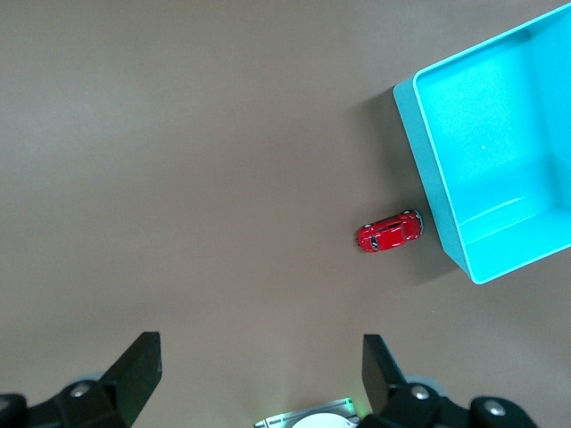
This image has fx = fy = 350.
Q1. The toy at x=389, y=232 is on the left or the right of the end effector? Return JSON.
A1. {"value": "right"}

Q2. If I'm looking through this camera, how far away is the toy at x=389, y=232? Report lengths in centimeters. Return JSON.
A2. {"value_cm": 55.2}

